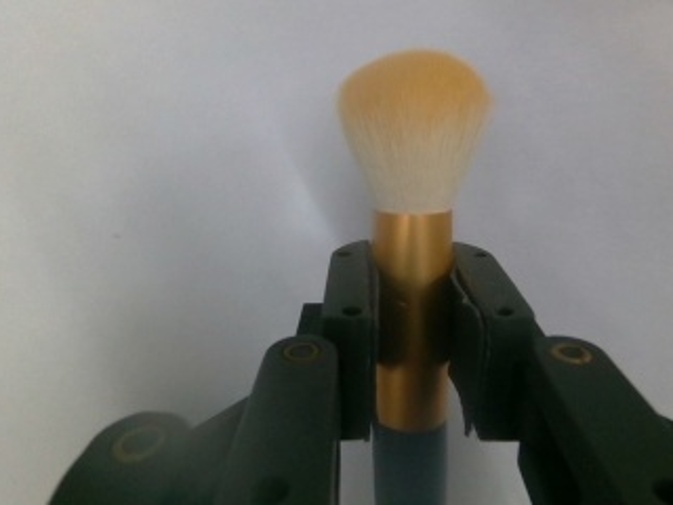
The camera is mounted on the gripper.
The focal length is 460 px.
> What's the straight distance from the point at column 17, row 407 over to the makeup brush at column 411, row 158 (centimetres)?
Around 13.6 centimetres
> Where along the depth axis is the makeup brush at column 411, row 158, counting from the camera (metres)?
Around 0.066 metres
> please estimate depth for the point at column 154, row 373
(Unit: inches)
Around 5.3 inches
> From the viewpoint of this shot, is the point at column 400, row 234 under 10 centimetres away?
Yep
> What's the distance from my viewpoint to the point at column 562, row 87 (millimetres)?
Around 132 millimetres
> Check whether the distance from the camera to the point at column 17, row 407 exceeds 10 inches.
Nope
